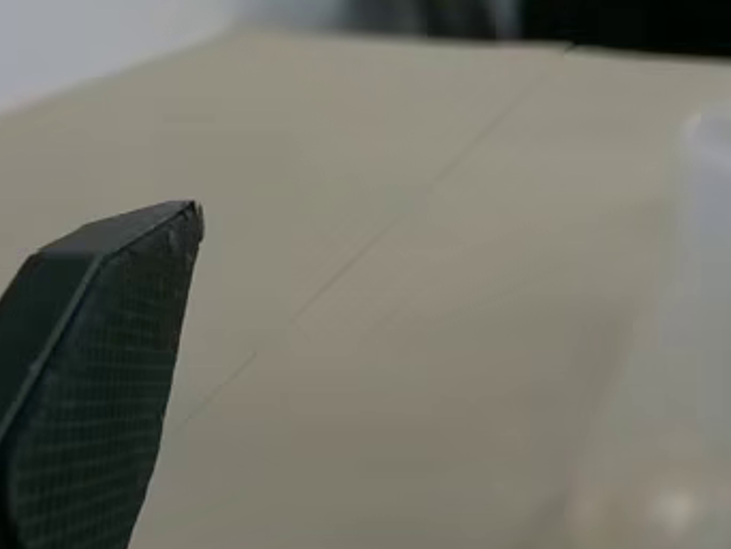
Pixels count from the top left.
**Question:** how far apart the spot at pixel (65, 518) and the spot at pixel (114, 398)
Give it in mm.
**Answer:** 11 mm.

**Question:** Find which of the spot at pixel (409, 270) and the spot at pixel (178, 238) lies farther from the camera.
**Answer:** The spot at pixel (409, 270).

**Question:** how far the spot at pixel (178, 238) from the spot at pixel (302, 349)
Give it in mm.
**Answer:** 264 mm.

**Question:** Is the spot at pixel (315, 334) located more distant from the camera compared to the spot at pixel (197, 43)?
**Answer:** No.

**Question:** What distance separates the spot at pixel (114, 398) from the camera, in mm?
**Answer:** 76 mm.

**Question:** The spot at pixel (315, 334) from the spot at pixel (409, 270), distance, in mm?
**Answer:** 70 mm.

**Question:** Can you tell how far the spot at pixel (302, 349) is from the camera, in mm?
**Answer:** 357 mm.

